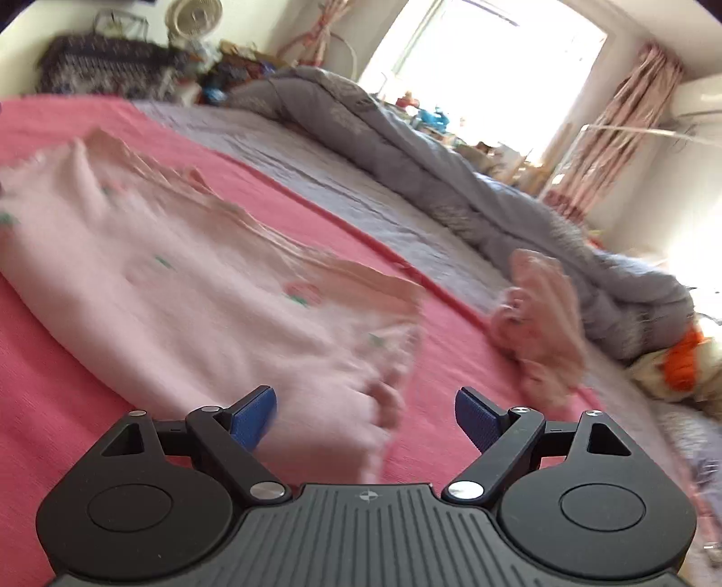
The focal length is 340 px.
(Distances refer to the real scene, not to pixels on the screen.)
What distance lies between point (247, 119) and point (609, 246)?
2.328 metres

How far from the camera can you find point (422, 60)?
249.6 centimetres

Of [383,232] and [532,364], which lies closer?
[532,364]

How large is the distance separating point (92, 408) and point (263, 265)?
17.1 centimetres

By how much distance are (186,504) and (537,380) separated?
38.7cm

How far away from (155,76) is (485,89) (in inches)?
100.85

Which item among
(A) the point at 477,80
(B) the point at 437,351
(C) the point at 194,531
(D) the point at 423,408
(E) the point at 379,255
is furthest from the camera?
(A) the point at 477,80

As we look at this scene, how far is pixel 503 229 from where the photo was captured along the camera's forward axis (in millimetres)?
867

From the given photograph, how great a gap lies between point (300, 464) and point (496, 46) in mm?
3384

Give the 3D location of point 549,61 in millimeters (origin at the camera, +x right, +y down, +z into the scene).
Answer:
(1587, -2194, 2029)

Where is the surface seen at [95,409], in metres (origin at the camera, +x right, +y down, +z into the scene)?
(-0.121, 0.044, 0.109)

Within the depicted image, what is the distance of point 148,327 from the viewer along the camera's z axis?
0.136 metres

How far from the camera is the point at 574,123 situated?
1.797m

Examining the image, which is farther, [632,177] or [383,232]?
[632,177]

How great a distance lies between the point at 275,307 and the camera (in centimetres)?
21.3

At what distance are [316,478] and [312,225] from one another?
0.363 m

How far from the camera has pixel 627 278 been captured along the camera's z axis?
2.581ft

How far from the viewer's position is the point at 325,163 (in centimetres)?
81.2

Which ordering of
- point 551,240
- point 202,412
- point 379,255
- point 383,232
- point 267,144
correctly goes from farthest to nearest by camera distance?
point 551,240 → point 267,144 → point 383,232 → point 379,255 → point 202,412

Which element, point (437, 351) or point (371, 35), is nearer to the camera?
point (437, 351)

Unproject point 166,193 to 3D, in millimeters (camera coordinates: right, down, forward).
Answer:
(-187, -110, 259)

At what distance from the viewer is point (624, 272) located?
0.794 metres

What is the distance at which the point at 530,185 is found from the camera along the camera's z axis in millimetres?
2087
